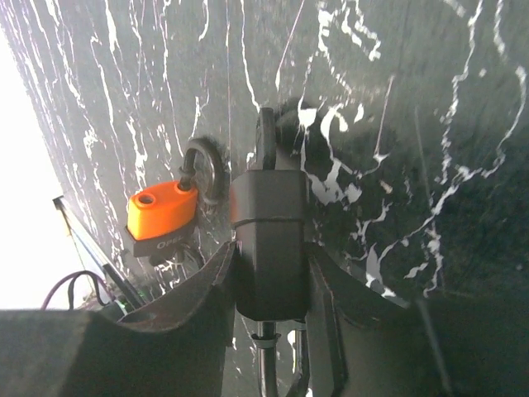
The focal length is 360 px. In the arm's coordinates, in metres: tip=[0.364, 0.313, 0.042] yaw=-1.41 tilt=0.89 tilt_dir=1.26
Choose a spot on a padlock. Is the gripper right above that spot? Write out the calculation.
Padlock: pixel (269, 224)
Where the gripper would land: (302, 221)
Gap right in the picture ≈ 0.015 m, after correcting for the viewing angle (in raw pixels, the point is left of the landing spot)
Gap up in the picture ≈ 0.020 m
Picture right, in the arm's axes = (cos(yaw), sin(yaw)) = (cos(-1.41), sin(-1.41)) = (0.160, -0.987)
Picture up, in the arm's axes = (-sin(yaw), cos(yaw)) = (0.987, 0.160)
Move = gap right * picture right + gap up * picture up = 0.015 * (0.160, -0.987) + 0.020 * (0.987, 0.160) = (0.022, -0.012) m
Target = tip + move = (0.364, 0.313) + (0.022, -0.012) = (0.386, 0.301) m
Length of the move = sqrt(0.022^2 + (-0.012)^2) = 0.025 m
Lined up (within 0.02 m)? 0.025 >= 0.02, so no
